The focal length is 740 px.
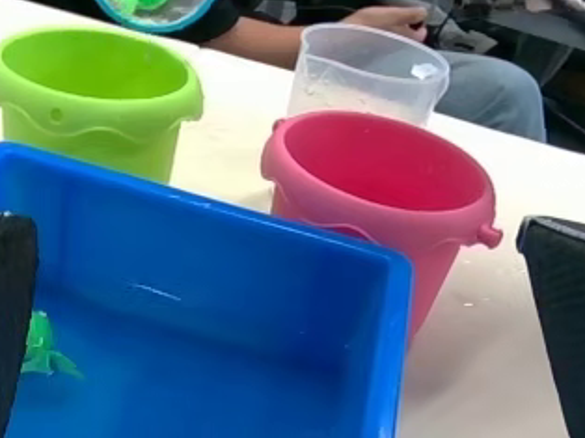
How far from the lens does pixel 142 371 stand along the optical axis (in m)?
0.31

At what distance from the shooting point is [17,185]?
0.32m

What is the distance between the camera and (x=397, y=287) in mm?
286

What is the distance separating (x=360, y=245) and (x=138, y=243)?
9.7cm

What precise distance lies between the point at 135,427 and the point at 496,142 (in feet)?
1.50

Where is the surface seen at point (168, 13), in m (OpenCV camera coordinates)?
(-0.072, -0.117, 0.426)

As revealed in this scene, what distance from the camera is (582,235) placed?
8.7 centimetres

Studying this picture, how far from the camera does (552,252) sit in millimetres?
93

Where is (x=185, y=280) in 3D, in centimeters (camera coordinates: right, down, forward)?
(-4.8, 2.8, 32.5)

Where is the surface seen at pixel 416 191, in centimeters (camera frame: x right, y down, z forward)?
(6.4, -1.4, 39.0)

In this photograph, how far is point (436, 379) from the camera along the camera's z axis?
14.68 inches

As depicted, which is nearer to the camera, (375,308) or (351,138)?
(375,308)

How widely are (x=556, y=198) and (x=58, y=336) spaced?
0.40 metres

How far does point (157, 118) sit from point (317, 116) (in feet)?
0.27

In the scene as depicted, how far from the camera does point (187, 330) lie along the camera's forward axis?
33.6cm

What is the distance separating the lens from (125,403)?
0.29m

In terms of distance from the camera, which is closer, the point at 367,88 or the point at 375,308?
the point at 375,308

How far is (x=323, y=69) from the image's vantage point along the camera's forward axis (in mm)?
411

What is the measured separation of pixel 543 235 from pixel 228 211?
0.22 metres

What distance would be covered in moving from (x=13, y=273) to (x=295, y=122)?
0.980 ft
